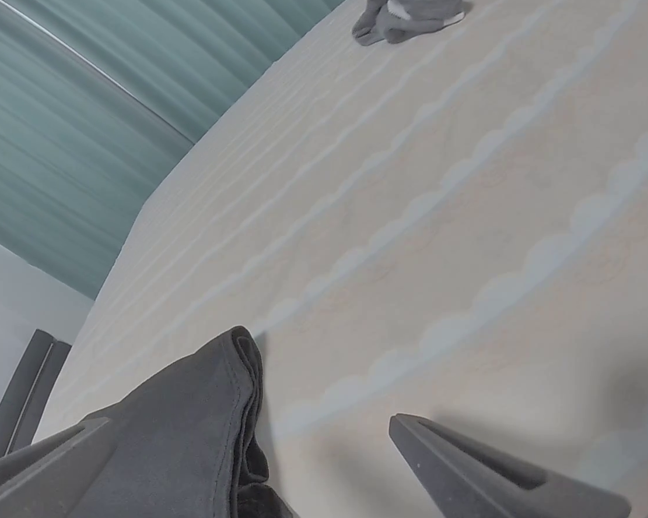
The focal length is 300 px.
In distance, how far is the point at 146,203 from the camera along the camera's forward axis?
1.273m

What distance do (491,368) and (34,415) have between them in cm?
235.4

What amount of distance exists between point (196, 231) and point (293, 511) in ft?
1.301

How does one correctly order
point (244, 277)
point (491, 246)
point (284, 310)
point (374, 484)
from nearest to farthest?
1. point (374, 484)
2. point (491, 246)
3. point (284, 310)
4. point (244, 277)

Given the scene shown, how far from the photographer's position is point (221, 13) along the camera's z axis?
1.117 meters

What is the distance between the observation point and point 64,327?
1686mm

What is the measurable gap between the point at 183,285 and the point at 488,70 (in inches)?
14.76

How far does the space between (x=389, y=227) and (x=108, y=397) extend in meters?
0.384

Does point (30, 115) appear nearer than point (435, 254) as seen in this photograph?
No

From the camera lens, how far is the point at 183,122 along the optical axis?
1400 mm

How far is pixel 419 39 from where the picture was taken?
0.314 meters

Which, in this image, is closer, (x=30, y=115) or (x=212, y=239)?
(x=212, y=239)

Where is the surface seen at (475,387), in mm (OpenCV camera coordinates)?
(60, 47, 109)

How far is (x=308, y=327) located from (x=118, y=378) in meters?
0.303

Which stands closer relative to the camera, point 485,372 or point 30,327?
point 485,372

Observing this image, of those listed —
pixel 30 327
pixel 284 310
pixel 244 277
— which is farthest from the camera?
pixel 30 327

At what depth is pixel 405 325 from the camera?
0.143m

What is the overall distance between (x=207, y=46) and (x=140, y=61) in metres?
0.343

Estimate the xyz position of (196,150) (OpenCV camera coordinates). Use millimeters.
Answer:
(-467, -421, 1045)

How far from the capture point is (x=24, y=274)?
1549mm

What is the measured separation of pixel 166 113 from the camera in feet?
4.418

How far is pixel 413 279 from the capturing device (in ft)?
0.509

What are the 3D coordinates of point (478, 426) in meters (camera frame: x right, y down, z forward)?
(0.059, 0.058, 0.099)
